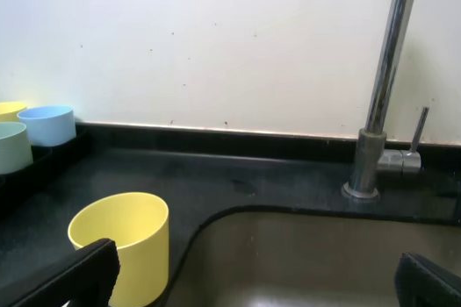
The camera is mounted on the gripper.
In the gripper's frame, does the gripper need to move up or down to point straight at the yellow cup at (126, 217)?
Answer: down
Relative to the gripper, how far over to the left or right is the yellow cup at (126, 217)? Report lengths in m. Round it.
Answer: 0.13 m to the left
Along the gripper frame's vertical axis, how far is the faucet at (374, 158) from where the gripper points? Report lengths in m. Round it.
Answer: 0.12 m down
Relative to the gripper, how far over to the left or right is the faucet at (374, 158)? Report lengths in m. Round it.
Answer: 0.16 m to the right
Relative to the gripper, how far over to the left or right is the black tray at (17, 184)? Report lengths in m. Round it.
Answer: 0.33 m to the left
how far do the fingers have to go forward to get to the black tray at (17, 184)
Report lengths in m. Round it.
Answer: about 0.24 m
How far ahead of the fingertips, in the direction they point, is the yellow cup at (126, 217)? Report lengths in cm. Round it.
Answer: about 14 cm
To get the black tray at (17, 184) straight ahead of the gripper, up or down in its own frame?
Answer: down
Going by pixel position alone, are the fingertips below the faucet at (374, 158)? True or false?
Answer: true
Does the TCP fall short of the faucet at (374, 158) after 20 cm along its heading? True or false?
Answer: true
